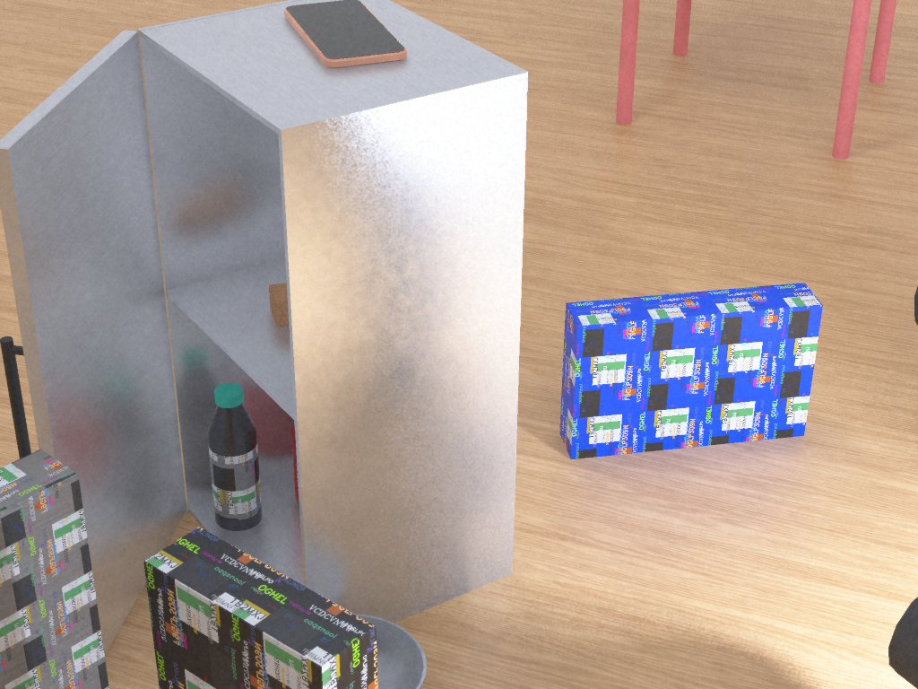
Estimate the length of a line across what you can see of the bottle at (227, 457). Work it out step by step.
True span ≈ 5.0 cm
Edges: (210, 459), (257, 454)
Span in pixels = √((257 − 210)² + (459 − 454)²) = 47 px
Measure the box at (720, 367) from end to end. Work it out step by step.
True span ≈ 29.8 cm
Edges: (562, 381), (814, 360)
Span in pixels = √((814 − 562)² + (381 − 360)²) = 253 px
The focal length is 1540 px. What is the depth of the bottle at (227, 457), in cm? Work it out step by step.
Distance from the camera = focal length × true span ÷ span in pixels = 1540 × 5.0 ÷ 47 = 163.8 cm
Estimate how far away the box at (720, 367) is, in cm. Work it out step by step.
Distance from the camera = focal length × true span ÷ span in pixels = 1540 × 29.8 ÷ 253 = 181.4 cm
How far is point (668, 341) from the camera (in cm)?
175.8
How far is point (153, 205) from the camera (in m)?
1.53
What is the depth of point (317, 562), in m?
1.47
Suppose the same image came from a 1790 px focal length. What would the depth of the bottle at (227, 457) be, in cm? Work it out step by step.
Distance from the camera = focal length × true span ÷ span in pixels = 1790 × 5.0 ÷ 47 = 190.4 cm
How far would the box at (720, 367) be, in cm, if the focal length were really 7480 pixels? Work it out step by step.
Distance from the camera = focal length × true span ÷ span in pixels = 7480 × 29.8 ÷ 253 = 881.0 cm
